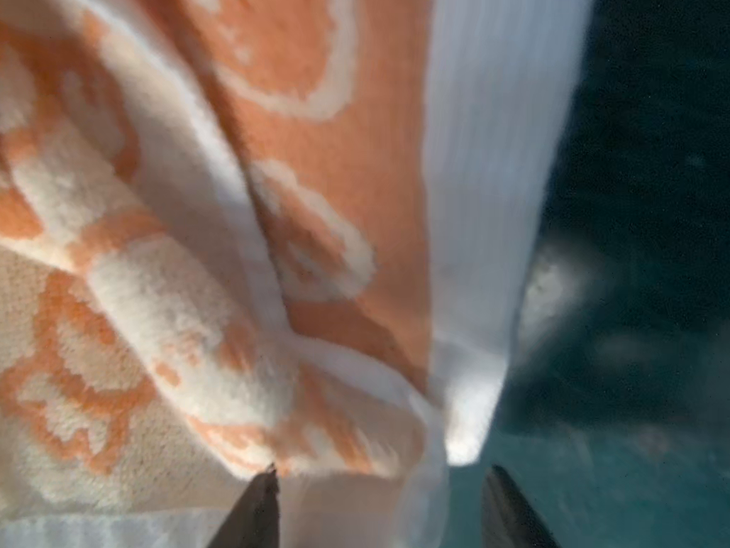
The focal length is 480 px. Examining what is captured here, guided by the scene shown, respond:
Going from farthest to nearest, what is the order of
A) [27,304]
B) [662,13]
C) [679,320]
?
[27,304] > [679,320] > [662,13]

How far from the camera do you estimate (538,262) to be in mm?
79

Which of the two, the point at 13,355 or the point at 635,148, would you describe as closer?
the point at 635,148

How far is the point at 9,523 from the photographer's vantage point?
0.111 m

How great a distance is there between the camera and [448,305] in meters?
0.082

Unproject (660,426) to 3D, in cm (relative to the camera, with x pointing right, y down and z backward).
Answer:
(5.3, 2.5, -8.7)

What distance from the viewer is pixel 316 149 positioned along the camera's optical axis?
0.230 feet

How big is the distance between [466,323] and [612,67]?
0.043 meters

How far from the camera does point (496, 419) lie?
104 millimetres

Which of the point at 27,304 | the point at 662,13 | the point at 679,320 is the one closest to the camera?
the point at 662,13

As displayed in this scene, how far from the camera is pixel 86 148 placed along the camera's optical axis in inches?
2.90

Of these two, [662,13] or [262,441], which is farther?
[262,441]

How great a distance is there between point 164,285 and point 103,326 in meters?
0.028

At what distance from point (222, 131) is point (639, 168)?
61 mm

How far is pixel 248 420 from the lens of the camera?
8.5 centimetres

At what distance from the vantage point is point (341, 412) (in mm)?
88

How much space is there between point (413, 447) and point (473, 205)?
45mm

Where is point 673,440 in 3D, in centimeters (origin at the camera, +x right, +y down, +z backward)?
(5.5, 2.8, -8.8)

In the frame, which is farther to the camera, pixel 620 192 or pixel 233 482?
pixel 233 482

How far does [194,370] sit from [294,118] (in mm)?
42

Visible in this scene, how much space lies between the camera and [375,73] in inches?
2.44

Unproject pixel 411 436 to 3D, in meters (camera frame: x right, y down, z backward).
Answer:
(0.009, 0.028, -0.092)
